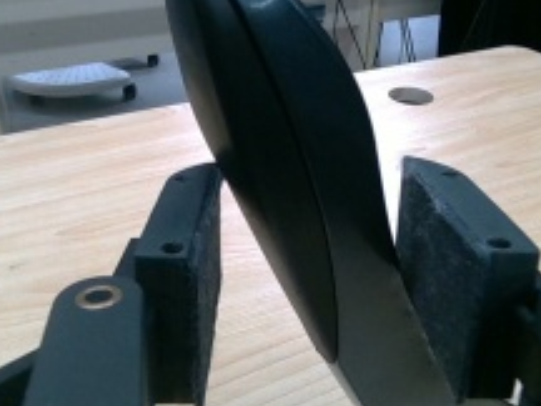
How far away from the viewer does the spot at pixel 179,81 sit in feet? Just the number. 7.0
How far away from the viewer does the spot at pixel 128,73 sit in feet? Just the number. 7.1
How far away from the viewer does the spot at pixel 527,23 sit in feet? Just the number. 4.9
How far away from the viewer does the spot at pixel 118,11 sit in feet? Just the number. 4.7
How far away from the viewer does the spot at pixel 43,101 sit in feet? Just the number. 6.3
How far away from the viewer does the spot at pixel 524,38 sit in feet? Just the number. 5.0
depth of the spot at pixel 126,43
(in feet) Just the number. 4.9
Please determine how far apart the spot at pixel 527,23 and the spot at pixel 126,43 are. (in feet) Just the number. 3.7
